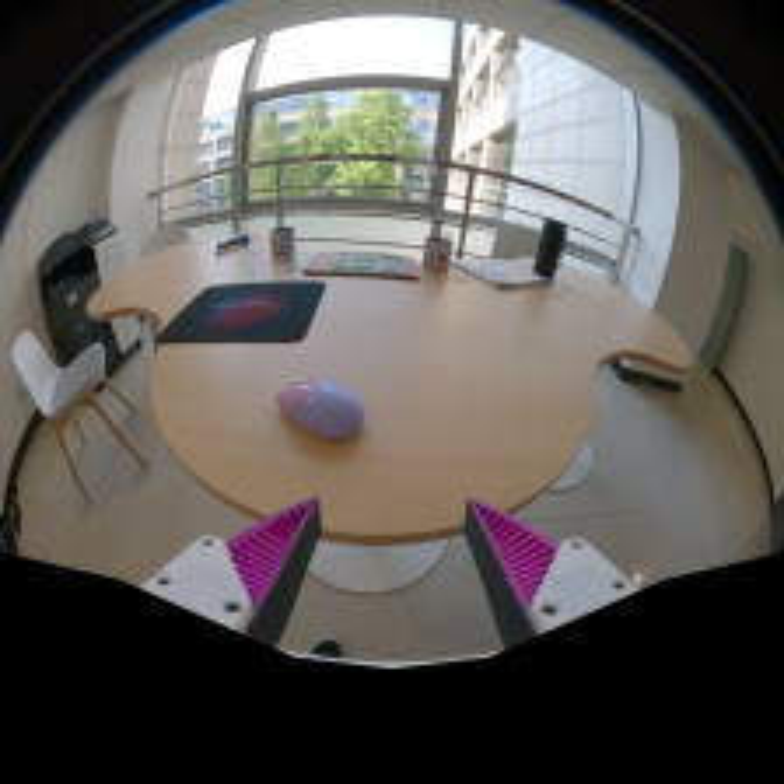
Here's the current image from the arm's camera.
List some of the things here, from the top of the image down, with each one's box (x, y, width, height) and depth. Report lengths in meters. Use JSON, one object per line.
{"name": "small black object", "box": [532, 220, 35, 60], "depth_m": 0.799}
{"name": "white chair", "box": [140, 224, 49, 35], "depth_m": 1.264}
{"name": "white chair", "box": [490, 224, 49, 35], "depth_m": 1.493}
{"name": "printed cup", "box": [270, 228, 24, 34], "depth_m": 0.747}
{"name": "printed cup", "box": [424, 238, 28, 32], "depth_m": 0.728}
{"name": "colorful book", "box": [304, 252, 116, 28], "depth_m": 0.711}
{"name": "colorful book", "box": [452, 256, 98, 31], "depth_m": 0.798}
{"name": "black mouse pad", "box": [158, 284, 168, 59], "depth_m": 0.496}
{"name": "purple computer mouse", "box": [276, 374, 88, 64], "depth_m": 0.301}

